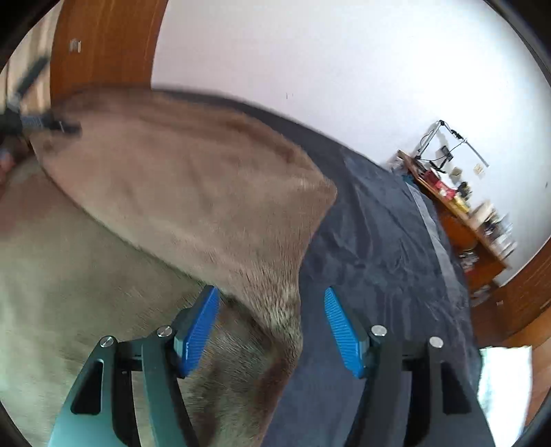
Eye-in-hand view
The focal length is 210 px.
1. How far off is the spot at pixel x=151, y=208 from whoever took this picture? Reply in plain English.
The spot at pixel x=151, y=208 appears at a camera distance of 15.0 centimeters.
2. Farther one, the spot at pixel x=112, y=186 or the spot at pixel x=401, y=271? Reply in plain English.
Of the spot at pixel x=112, y=186 and the spot at pixel x=401, y=271, the one with the larger depth is the spot at pixel x=401, y=271.
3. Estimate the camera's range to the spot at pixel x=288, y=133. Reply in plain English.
The distance between the lens and the spot at pixel x=288, y=133 is 35.8 centimeters.
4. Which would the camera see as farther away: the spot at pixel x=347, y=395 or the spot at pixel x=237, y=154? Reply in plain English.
Of the spot at pixel x=347, y=395 and the spot at pixel x=237, y=154, the more remote from the camera is the spot at pixel x=237, y=154.
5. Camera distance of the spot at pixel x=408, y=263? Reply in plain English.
The spot at pixel x=408, y=263 is at a depth of 23.1 centimeters.
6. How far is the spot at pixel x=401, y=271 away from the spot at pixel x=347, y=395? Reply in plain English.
Going straight from the spot at pixel x=401, y=271 to the spot at pixel x=347, y=395 covers 16.0 centimeters.
